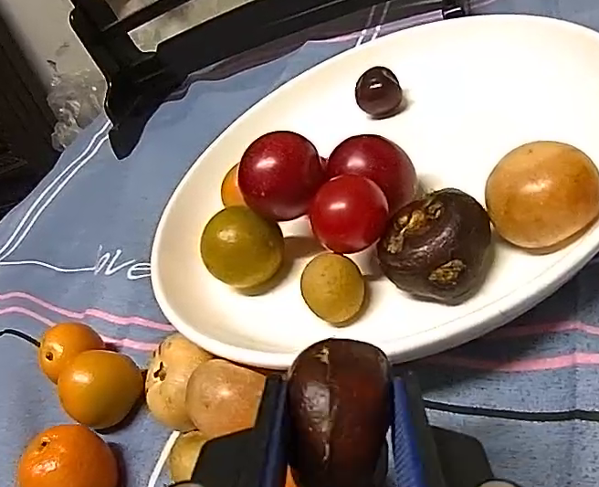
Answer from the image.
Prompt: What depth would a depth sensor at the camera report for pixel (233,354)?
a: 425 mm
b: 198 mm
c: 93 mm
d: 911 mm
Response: b: 198 mm

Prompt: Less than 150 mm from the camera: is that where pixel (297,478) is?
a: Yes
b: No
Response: a: Yes

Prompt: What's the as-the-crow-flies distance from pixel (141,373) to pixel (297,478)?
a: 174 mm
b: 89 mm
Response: a: 174 mm

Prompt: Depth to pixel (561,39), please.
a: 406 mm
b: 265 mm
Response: b: 265 mm

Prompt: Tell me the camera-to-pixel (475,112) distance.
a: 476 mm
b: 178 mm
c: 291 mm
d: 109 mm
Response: c: 291 mm

